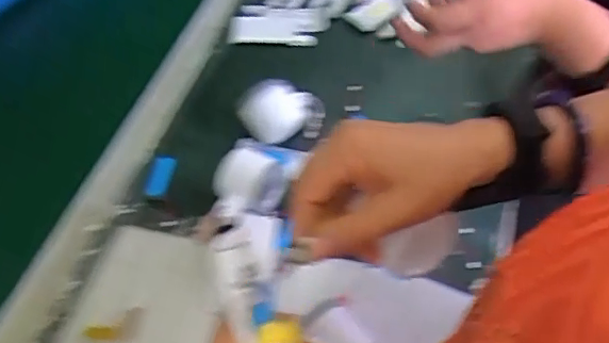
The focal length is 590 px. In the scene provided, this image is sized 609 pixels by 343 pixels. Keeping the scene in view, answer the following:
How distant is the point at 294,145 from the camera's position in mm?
679

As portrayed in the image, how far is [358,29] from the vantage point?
790 mm

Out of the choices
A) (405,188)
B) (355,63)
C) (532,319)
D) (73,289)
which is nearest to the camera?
(532,319)

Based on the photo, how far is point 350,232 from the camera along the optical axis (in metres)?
0.351

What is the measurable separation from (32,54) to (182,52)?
184 mm

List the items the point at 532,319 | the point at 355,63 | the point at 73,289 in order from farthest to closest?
the point at 355,63, the point at 73,289, the point at 532,319

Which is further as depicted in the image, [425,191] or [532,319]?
[425,191]

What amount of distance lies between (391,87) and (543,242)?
0.461 m

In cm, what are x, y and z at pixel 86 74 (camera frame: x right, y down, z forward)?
(-27.9, -12.5, 75.8)

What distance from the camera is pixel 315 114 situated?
0.670 metres

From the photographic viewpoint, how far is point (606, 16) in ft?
1.971

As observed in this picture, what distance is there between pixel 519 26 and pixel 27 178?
24.96 inches

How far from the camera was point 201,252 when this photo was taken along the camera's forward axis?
589mm

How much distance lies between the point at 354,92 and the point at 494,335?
48.4 cm

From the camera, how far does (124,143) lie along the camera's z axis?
752 millimetres

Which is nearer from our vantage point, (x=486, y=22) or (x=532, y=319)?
(x=532, y=319)

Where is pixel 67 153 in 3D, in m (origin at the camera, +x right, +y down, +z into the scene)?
(-0.317, -0.023, 0.789)

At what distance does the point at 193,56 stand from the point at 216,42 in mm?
36

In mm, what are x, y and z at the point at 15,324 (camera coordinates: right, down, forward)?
(-273, 145, 559)

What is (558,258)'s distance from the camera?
269mm

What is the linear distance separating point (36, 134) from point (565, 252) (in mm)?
693

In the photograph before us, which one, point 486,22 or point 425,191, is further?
point 486,22

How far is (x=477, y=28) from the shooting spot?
595 mm
